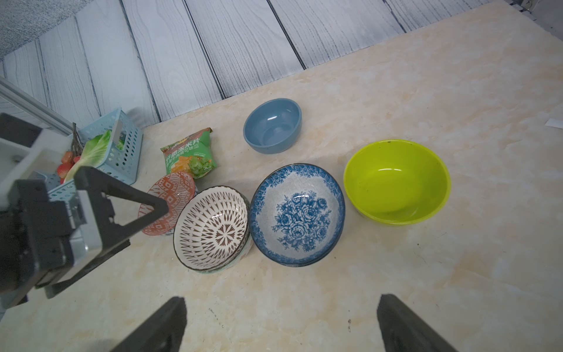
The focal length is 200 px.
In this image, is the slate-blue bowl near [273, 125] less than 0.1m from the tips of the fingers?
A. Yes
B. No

B.

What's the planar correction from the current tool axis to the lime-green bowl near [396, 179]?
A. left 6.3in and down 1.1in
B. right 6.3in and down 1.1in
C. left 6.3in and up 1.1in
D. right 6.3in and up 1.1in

B.

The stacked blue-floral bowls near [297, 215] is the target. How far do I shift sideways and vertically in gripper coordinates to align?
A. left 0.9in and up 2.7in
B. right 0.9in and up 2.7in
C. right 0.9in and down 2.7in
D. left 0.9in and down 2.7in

C.

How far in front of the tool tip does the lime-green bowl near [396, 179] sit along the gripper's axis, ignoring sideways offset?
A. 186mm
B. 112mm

A.

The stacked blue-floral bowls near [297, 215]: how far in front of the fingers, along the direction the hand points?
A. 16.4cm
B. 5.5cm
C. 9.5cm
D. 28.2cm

A.

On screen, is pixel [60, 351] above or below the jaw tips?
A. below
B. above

A.

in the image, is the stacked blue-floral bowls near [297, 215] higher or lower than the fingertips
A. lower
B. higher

B.

